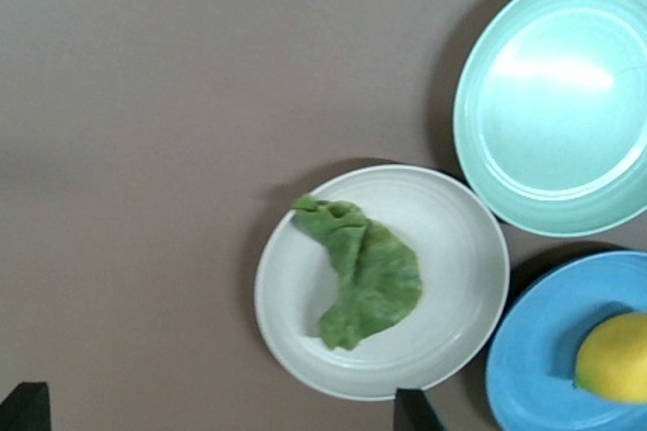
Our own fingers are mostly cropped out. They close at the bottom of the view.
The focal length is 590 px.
### Sideways distance, fingertips to the lettuce, in millimeters?
90 mm to the right

### Robot, how far forward along the gripper's axis is the beige plate located at (454, 326) from your fingertips, in millimeters?
Approx. 304 mm

### After going 660 mm forward, am I still short of the blue plate located at (534, 392)? Write 1 for yes and 0 for no.
0

### Is the lemon beyond where the jaws end up after a 400 mm advance along their pointing direction? Write 1 for yes and 0 for no.
0

